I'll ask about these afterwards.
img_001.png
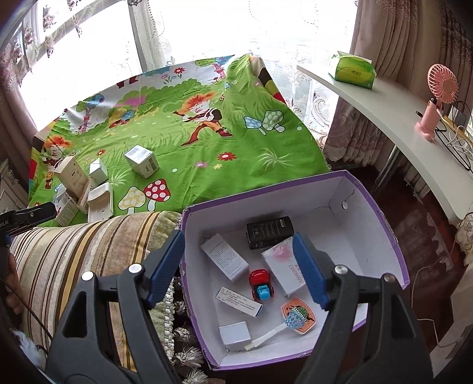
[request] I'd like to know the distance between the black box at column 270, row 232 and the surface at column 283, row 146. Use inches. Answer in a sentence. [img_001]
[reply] The distance separating the black box at column 270, row 232 and the surface at column 283, row 146 is roughly 6.8 inches.
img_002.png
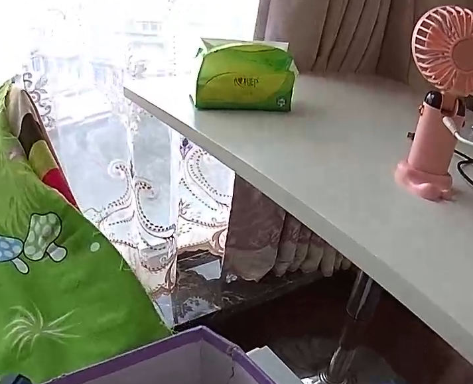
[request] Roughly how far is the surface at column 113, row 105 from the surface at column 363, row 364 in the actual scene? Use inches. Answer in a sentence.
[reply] The 3D distance between the surface at column 113, row 105 and the surface at column 363, row 364 comes to 35.1 inches.
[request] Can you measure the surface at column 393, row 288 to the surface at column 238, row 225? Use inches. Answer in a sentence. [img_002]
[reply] From the surface at column 393, row 288 to the surface at column 238, row 225 it is 31.2 inches.
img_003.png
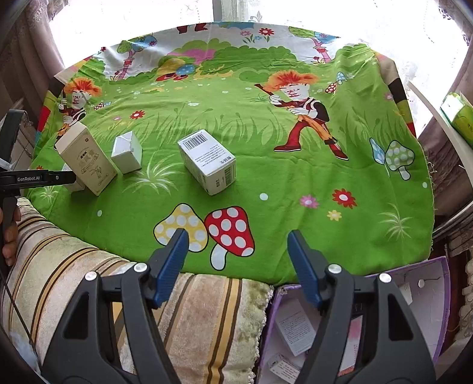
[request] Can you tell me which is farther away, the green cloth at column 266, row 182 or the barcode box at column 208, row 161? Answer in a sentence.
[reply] Seen from the camera, of the green cloth at column 266, row 182 and the barcode box at column 208, row 161 the further one is the green cloth.
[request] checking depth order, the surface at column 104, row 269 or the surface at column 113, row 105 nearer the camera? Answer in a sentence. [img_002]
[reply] Between the surface at column 104, row 269 and the surface at column 113, row 105, the one that comes first in depth is the surface at column 104, row 269.
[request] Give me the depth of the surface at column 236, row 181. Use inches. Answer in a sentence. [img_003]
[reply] The z-distance from the camera to the surface at column 236, row 181 is 9.0 inches.
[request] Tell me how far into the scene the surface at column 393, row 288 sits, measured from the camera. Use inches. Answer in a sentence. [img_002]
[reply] The camera sees the surface at column 393, row 288 at a depth of 10.3 inches.
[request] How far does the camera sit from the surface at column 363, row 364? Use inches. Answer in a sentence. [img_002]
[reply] The surface at column 363, row 364 has a depth from the camera of 39.2 inches.
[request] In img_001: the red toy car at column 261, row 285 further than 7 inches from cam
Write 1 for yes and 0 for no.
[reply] 1
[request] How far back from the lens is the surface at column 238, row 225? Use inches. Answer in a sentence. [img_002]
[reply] The surface at column 238, row 225 is at a depth of 41.3 inches.
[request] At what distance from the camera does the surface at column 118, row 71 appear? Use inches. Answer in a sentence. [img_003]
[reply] The distance from the camera to the surface at column 118, row 71 comes out to 16.0 inches.
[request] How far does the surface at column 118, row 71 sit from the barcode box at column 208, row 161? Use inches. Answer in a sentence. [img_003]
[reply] The real-world distance between the barcode box at column 208, row 161 and the surface at column 118, row 71 is approximately 21.1 inches.
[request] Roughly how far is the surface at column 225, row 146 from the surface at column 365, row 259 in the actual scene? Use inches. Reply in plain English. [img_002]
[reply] Straight-line distance, the surface at column 225, row 146 to the surface at column 365, row 259: 7.9 inches.
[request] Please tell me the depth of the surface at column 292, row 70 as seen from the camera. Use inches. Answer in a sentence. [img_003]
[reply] The range from the camera to the surface at column 292, row 70 is 14.1 inches.
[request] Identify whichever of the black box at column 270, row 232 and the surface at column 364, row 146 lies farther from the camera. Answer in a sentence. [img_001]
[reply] Ranking the black box at column 270, row 232 and the surface at column 364, row 146 by depth, the farther comes out as the surface at column 364, row 146.
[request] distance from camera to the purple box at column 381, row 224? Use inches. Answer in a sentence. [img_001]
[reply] In camera coordinates, the purple box at column 381, row 224 has a depth of 8.9 inches.
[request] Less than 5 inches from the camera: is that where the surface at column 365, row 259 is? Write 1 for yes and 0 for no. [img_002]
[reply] 0
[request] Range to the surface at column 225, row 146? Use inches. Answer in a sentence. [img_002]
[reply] The surface at column 225, row 146 has a depth from the camera of 16.8 inches.
